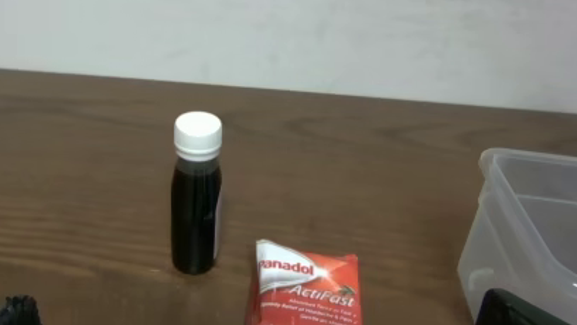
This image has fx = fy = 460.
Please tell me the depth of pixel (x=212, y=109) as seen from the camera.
approx. 54.4 centimetres
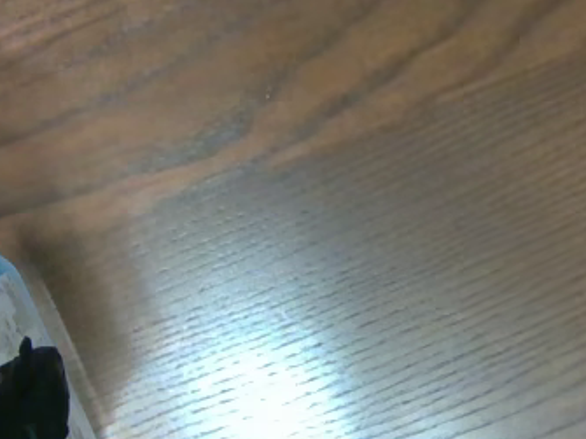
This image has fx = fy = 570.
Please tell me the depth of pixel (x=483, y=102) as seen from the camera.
approx. 22.6 centimetres
